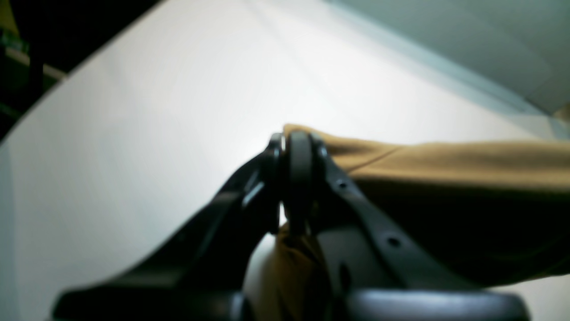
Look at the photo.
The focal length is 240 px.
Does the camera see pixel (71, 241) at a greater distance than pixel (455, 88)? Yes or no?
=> No
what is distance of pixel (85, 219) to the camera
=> Pixel (85, 219) appears at a camera distance of 240 mm.
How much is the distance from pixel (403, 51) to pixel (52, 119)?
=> The vector from pixel (403, 51) to pixel (52, 119) has a length of 644 mm.
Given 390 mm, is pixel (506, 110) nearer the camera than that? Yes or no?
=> No
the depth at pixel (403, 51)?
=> Looking through the camera, pixel (403, 51) is about 559 mm away.
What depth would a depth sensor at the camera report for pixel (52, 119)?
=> In camera coordinates, pixel (52, 119) has a depth of 283 mm.
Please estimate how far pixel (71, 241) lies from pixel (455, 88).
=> The Euclidean distance from pixel (71, 241) to pixel (455, 88) measures 712 mm.
